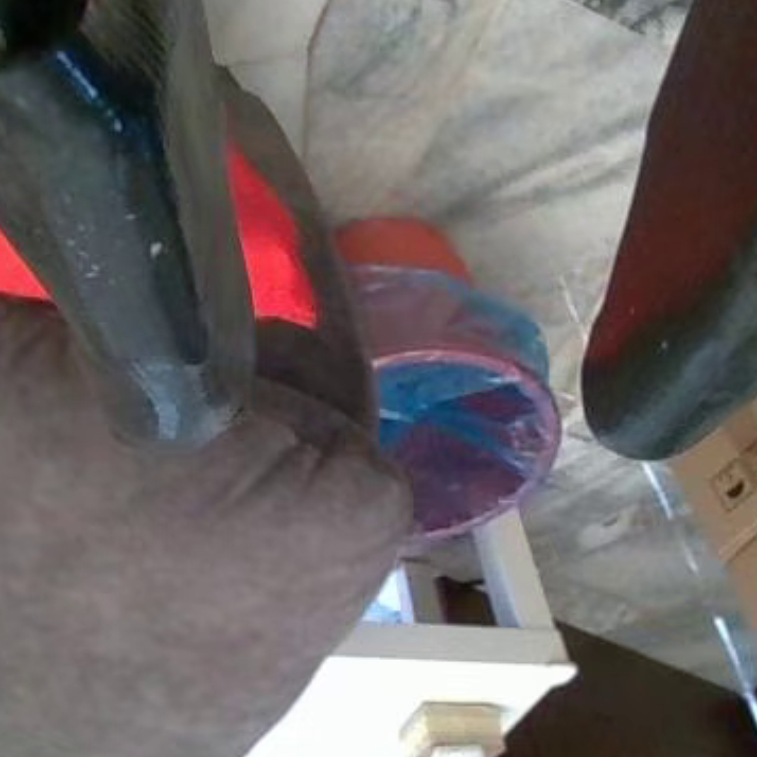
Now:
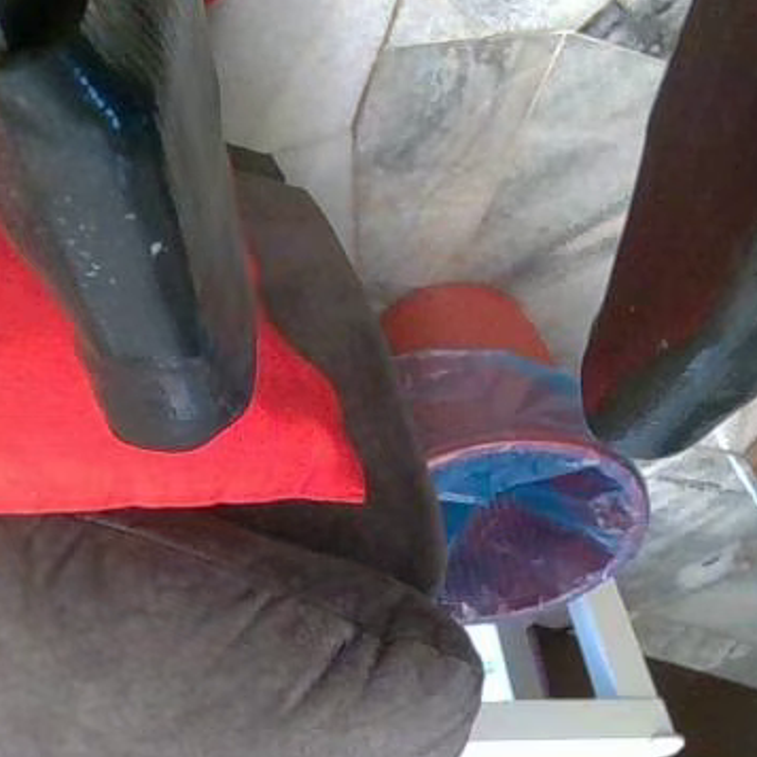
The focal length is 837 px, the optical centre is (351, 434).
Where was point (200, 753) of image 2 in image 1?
[148, 536]
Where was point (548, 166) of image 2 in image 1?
[489, 109]
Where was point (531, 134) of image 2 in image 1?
[475, 75]
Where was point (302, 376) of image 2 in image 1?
[267, 198]
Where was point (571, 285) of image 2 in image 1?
[503, 230]
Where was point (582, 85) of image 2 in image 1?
[526, 32]
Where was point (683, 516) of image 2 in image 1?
[589, 474]
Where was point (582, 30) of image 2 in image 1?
out of view
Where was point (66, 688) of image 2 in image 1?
[25, 465]
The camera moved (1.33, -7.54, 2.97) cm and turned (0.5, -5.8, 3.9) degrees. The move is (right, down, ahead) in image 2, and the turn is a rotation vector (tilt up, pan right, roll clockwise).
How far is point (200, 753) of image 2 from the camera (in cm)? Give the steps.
In image 1: (148, 536)
Lens distortion: small
With the camera's turn undone = (148, 536) rotated by (-0.5, 5.8, -3.9) degrees = (243, 552)
Parallax in y = 552 - 753 = -201 px
Pixels from centre = 552 - 434 = 118 px
Depth = (focal length × move down - pixels from centre × move ahead) / parallax = (837 × (-7.54) - 118 × 2.97) / (-201) = (-6310.98 - 350.46) / (-201) = -6661.44 / (-201) = 33.1 cm
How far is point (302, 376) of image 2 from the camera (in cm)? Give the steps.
In image 1: (267, 198)
Lens distortion: small
With the camera's turn undone = (267, 198) rotated by (-0.5, 5.8, -3.9) degrees = (337, 211)
Parallax in y = 211 - 376 = -165 px
Pixels from centre = 211 - 434 = -223 px
Depth = (focal length × move down - pixels from centre × move ahead) / parallax = (837 × (-7.54) - (-223) × 2.97) / (-165) = (-6310.98 - (-662.31)) / (-165) = -5648.67 / (-165) = 34.2 cm
